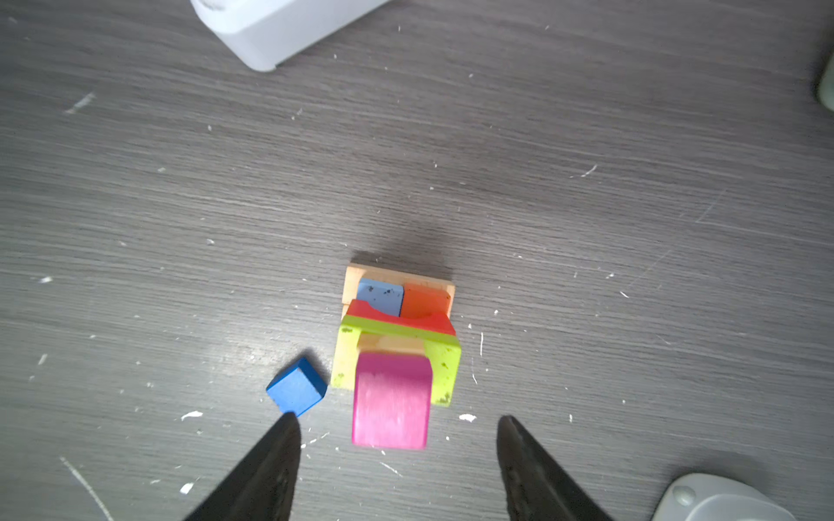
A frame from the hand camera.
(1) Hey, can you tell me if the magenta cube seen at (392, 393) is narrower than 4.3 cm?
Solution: Yes.
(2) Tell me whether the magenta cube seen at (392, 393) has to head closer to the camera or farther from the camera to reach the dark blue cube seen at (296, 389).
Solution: farther
